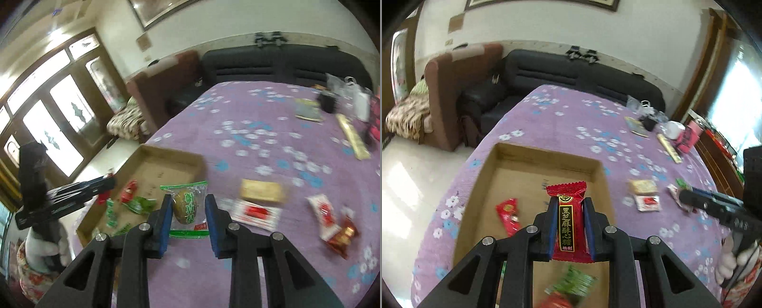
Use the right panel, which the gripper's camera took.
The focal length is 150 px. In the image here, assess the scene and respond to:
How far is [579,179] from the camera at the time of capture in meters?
0.277

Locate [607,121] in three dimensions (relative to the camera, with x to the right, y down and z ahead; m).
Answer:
(0.131, -0.146, 0.487)

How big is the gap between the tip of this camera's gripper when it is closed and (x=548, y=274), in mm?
116

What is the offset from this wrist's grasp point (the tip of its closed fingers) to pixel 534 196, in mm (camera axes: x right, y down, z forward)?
(-57, 19, 95)

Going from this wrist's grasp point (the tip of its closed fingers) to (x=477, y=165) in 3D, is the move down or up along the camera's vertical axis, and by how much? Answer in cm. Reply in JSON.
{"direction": "up", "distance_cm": 3.1}

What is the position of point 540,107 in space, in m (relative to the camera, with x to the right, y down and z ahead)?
(-0.092, -0.179, 0.438)

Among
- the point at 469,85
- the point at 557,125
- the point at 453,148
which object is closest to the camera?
the point at 557,125

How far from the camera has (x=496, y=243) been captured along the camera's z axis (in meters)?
0.065

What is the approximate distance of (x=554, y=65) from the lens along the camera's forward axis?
3.863ft

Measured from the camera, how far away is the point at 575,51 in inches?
45.34

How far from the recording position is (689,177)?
0.393 m

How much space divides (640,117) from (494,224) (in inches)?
25.38

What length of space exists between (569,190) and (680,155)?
0.589 m

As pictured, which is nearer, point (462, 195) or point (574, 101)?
point (462, 195)

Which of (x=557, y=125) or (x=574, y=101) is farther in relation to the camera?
(x=574, y=101)

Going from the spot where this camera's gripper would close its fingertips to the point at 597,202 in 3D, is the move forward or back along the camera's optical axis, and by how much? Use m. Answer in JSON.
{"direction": "forward", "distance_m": 0.117}

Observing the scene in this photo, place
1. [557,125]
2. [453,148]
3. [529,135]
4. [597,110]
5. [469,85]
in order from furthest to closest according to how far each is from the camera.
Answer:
[453,148] > [469,85] > [597,110] > [557,125] > [529,135]

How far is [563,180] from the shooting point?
26.6 centimetres

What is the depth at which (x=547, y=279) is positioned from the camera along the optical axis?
14.4cm

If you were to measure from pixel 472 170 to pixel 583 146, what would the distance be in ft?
0.840

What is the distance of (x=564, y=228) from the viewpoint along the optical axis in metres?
0.099

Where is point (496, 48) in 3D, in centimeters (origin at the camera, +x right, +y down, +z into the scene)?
(-78.4, -123.4, 104.4)

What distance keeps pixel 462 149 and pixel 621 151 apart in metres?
1.409

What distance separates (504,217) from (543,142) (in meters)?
0.195

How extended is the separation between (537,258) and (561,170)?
216mm

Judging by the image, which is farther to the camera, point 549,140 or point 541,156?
point 549,140

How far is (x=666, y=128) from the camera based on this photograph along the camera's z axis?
54.0cm
